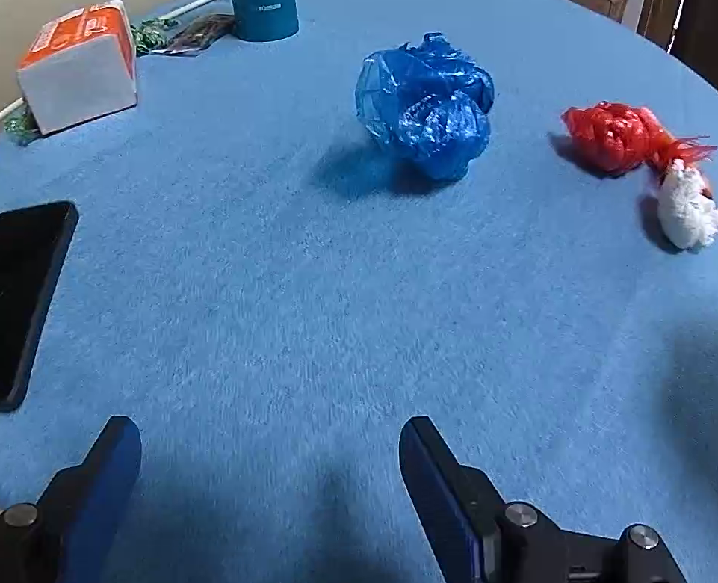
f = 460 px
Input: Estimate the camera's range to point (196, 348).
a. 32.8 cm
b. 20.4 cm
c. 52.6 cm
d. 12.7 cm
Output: b.
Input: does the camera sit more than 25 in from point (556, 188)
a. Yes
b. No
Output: b.
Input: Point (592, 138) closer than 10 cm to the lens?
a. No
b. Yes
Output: a.
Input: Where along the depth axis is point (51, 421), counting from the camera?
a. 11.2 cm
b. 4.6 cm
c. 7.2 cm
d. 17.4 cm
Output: d.
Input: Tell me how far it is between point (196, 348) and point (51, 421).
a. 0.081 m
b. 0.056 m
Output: a.
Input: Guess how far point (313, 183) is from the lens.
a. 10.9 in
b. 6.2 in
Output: a.
